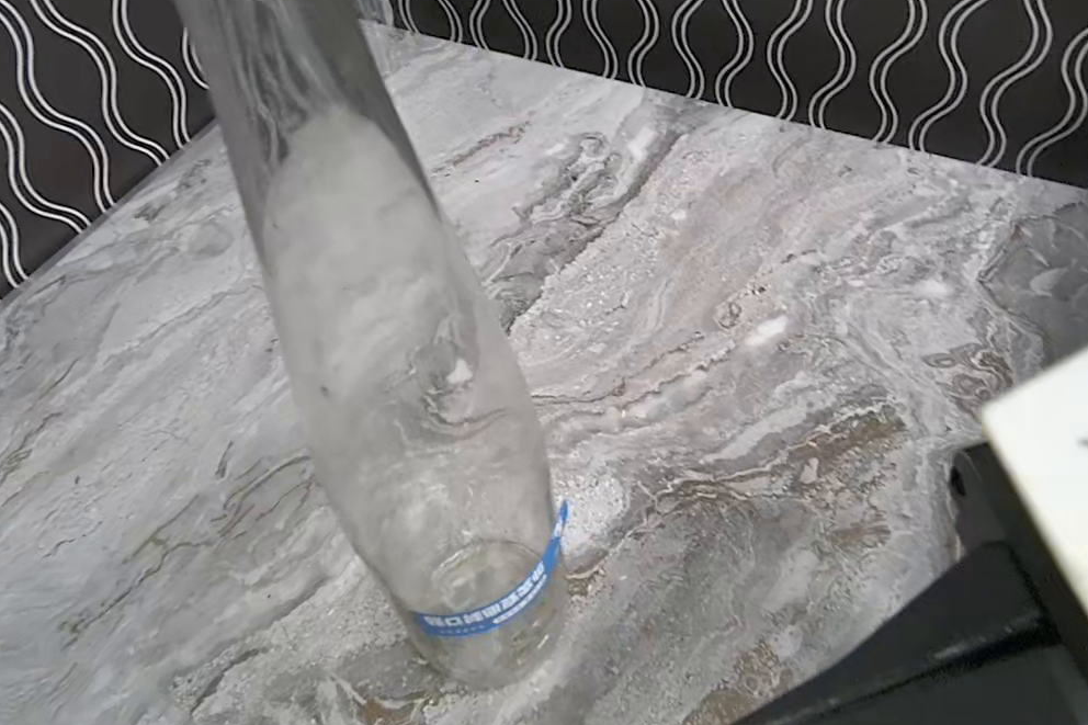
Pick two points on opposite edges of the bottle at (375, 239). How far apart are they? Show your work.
Physical span ≈ 4.3 cm
Edges: (265, 281), (441, 215)
Span in pixels = √((441 - 265)² + (281 - 215)²) = 188 px
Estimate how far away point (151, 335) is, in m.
0.47
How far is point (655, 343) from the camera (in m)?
0.45
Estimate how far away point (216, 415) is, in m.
0.43
